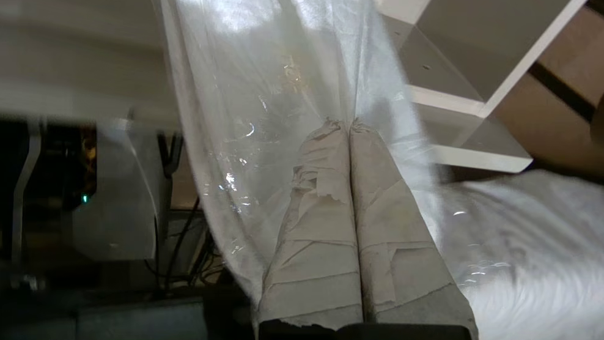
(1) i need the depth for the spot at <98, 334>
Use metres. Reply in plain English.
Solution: The spot at <98, 334> appears at a camera distance of 0.321 metres.
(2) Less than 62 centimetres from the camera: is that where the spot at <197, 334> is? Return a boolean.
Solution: True
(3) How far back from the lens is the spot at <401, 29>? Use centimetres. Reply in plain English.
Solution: From the lens, the spot at <401, 29> is about 43.8 centimetres away.
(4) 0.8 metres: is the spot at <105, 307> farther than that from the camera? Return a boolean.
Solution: False
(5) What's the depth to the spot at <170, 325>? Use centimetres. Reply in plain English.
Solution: Looking through the camera, the spot at <170, 325> is about 34.8 centimetres away.
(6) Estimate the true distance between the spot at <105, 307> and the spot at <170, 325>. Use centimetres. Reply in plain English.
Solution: A straight line from the spot at <105, 307> to the spot at <170, 325> would be 5.6 centimetres long.
